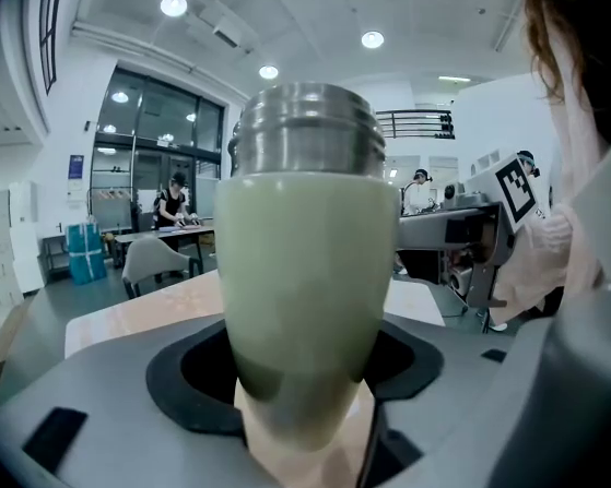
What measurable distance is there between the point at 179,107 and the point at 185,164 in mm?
1677

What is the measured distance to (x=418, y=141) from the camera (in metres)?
3.248

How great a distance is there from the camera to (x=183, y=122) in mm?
3150

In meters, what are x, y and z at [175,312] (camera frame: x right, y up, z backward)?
(-0.305, -0.170, -0.317)

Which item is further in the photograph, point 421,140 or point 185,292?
point 421,140

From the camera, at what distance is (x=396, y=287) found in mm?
478

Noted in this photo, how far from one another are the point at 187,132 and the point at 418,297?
18.525ft

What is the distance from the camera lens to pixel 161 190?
309.0 centimetres

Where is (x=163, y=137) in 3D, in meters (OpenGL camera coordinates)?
(-3.536, 2.618, -2.801)

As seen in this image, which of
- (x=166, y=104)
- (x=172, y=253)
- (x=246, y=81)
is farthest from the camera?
(x=246, y=81)

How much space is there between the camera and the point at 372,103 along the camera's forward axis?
3545mm

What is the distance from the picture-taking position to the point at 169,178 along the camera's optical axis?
3234mm

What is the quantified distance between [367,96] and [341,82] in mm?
953

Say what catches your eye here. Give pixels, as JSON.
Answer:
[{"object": "pale green bottle", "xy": [308, 280]}]

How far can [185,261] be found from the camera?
1068 mm

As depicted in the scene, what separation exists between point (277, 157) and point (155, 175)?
4.786m

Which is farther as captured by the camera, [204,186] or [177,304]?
[204,186]

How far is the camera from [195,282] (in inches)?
18.67
